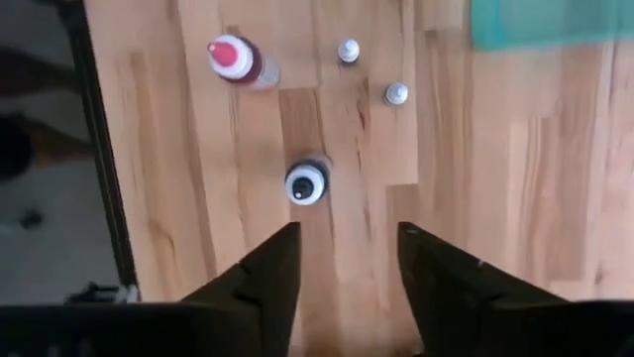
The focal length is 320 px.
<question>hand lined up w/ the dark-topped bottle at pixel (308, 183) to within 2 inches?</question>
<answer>Yep.</answer>
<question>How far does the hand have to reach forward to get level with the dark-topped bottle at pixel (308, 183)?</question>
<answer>I'd say 122 millimetres.</answer>
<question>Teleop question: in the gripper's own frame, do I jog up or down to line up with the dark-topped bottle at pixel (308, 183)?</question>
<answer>Shift down.</answer>
